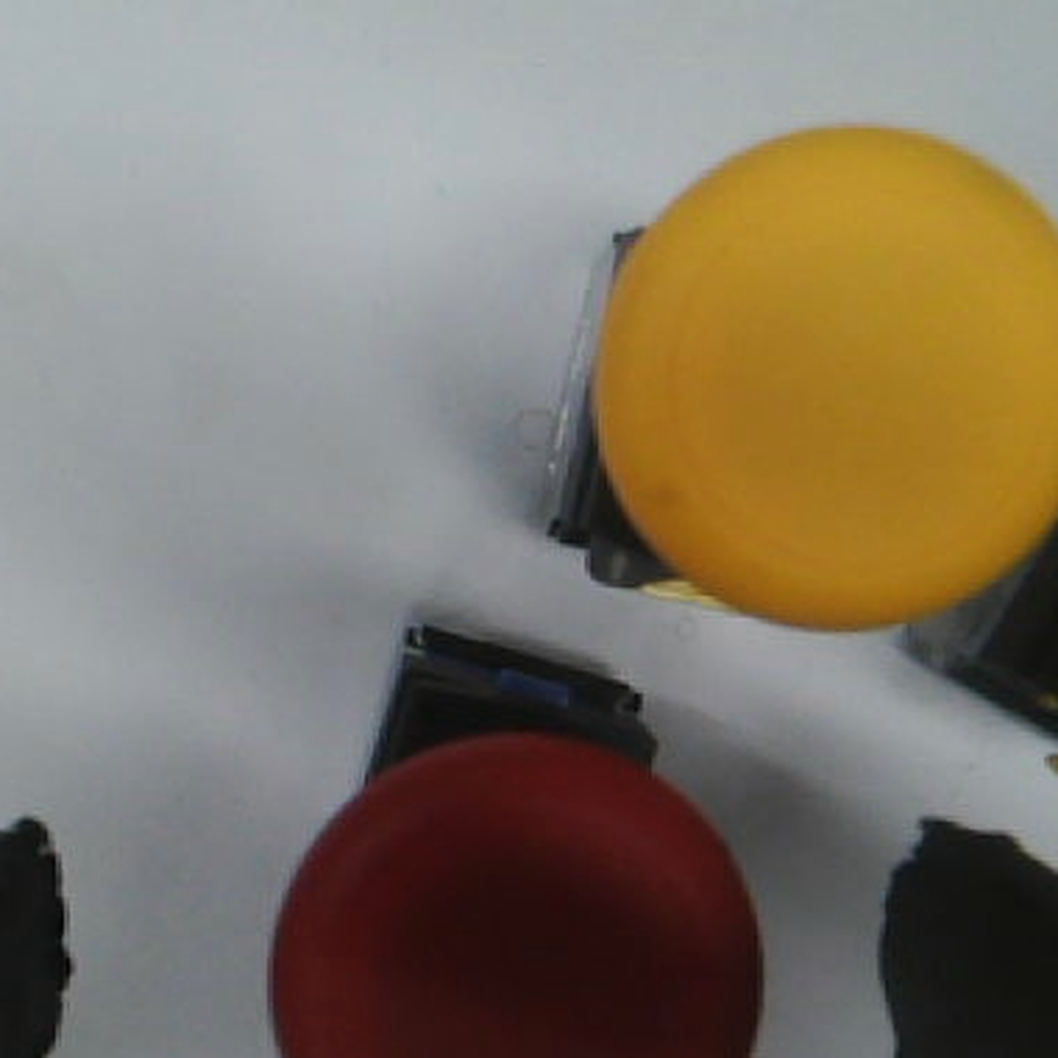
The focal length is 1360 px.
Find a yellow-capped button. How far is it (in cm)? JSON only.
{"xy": [847, 360], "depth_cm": 10.2}
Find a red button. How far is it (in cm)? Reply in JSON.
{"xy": [519, 961], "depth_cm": 10.5}
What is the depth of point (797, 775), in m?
0.182
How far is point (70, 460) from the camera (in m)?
0.174
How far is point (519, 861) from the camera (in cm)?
10.5
